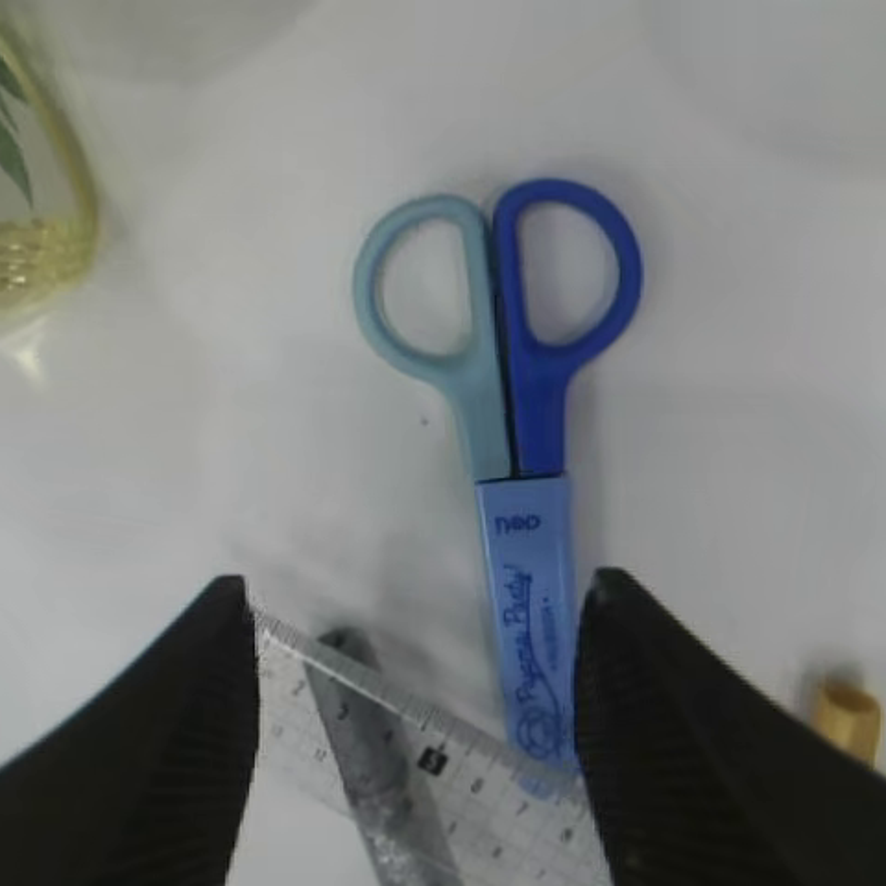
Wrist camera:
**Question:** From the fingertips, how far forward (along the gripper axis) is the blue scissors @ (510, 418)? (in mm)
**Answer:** Approx. 58 millimetres.

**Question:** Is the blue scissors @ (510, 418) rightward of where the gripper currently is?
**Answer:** yes

